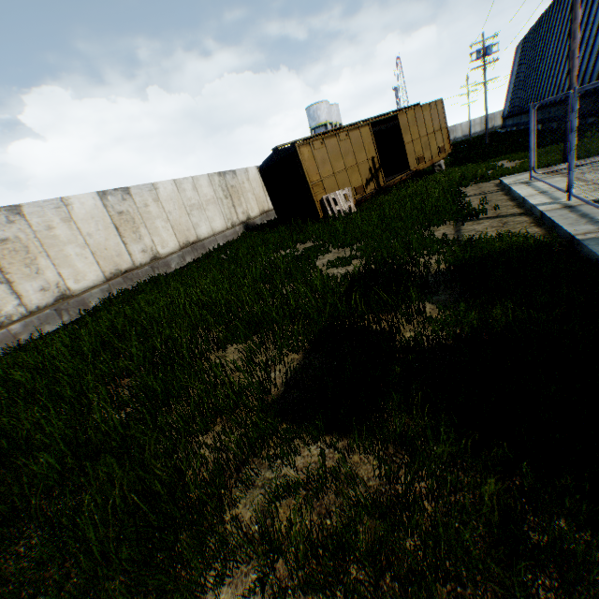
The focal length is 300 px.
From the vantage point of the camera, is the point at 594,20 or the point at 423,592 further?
the point at 594,20

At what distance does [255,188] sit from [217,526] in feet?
63.2

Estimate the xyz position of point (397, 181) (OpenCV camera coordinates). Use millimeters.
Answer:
(5460, -6609, 16719)

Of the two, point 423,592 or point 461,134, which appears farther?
point 461,134

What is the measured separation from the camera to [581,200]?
597 centimetres

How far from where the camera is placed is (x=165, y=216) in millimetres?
12977

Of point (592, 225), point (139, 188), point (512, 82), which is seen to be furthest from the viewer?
point (512, 82)

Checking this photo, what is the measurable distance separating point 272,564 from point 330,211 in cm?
1295

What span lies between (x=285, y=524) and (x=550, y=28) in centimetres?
4785

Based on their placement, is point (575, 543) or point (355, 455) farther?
point (355, 455)

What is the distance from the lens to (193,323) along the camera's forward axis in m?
5.98

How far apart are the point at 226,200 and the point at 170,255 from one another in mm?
5280

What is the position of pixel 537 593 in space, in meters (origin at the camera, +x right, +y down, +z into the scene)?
(1.20, 1.48, 1.51)

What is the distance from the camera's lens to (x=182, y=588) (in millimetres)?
1942

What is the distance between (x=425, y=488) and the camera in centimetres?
206

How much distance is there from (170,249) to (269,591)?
13108mm

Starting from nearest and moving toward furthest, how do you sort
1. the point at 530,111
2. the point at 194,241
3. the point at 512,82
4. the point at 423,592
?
the point at 423,592 < the point at 530,111 < the point at 194,241 < the point at 512,82

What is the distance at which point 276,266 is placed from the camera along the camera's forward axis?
8227 mm

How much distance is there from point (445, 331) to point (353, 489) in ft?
7.34

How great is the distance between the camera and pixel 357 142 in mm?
14695

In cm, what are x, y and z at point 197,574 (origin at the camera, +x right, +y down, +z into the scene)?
(-66, 178, 194)

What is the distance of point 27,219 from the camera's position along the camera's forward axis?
345 inches

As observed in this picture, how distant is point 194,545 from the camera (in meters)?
2.16
